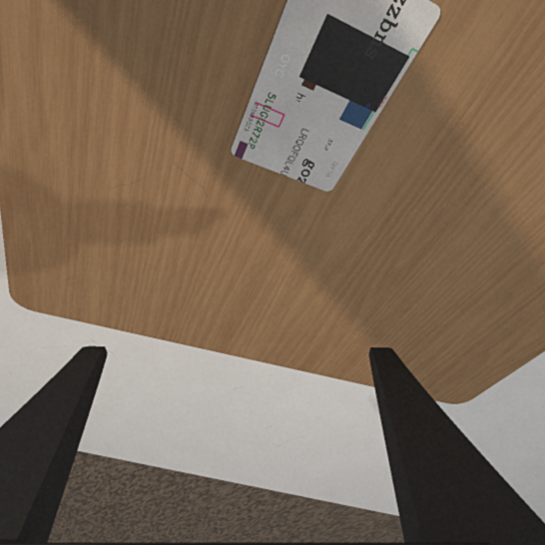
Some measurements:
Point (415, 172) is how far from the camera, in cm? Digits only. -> 19.5
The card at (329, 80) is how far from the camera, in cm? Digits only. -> 16.4
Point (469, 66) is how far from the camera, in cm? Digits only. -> 16.1
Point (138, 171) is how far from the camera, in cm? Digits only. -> 19.5
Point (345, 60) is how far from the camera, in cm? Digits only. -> 15.9
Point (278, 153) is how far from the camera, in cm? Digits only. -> 18.7
